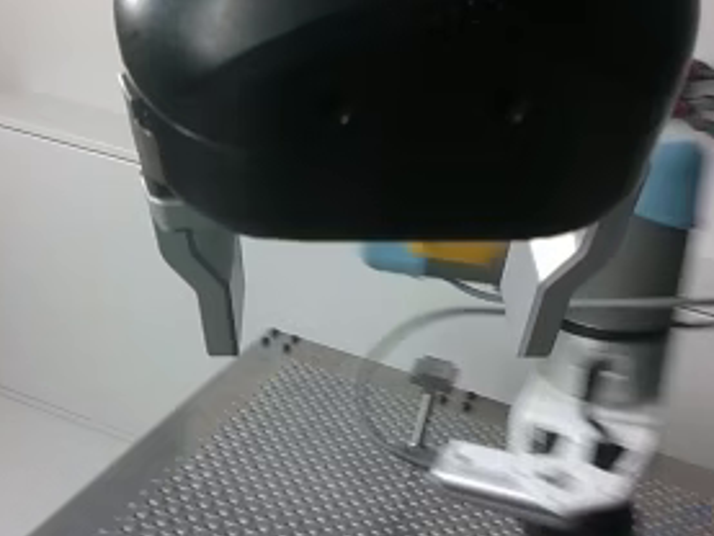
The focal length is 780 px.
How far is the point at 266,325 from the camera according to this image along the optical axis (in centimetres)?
158.4

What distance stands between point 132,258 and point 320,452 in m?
0.97

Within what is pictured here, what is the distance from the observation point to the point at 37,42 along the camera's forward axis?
1.82m

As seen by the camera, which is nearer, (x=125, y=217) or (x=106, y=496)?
(x=106, y=496)

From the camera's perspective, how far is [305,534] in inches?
27.07

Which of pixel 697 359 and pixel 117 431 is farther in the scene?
pixel 117 431

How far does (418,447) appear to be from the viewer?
0.84 metres

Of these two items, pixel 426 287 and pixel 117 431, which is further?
pixel 117 431

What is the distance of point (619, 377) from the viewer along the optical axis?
0.47 m

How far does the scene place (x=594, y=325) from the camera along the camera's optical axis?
0.47 meters

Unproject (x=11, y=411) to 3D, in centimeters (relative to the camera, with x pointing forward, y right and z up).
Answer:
(186.8, -84.4, -34.9)

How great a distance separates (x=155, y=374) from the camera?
1730 millimetres

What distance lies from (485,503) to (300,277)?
3.605ft

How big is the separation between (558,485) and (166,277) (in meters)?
1.30

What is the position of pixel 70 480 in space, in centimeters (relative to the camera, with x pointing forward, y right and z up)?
(167.3, -62.7, -46.6)

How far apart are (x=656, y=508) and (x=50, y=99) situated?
5.261 ft

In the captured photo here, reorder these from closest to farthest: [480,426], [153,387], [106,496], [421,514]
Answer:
1. [106,496]
2. [421,514]
3. [480,426]
4. [153,387]

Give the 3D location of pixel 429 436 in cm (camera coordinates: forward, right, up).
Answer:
(87.2, 8.1, -18.9)

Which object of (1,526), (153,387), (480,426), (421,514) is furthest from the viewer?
(153,387)

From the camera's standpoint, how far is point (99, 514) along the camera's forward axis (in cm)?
66.3

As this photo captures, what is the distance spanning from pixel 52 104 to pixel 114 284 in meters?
0.48

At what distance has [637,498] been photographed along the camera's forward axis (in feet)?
2.75

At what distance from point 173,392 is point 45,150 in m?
0.59
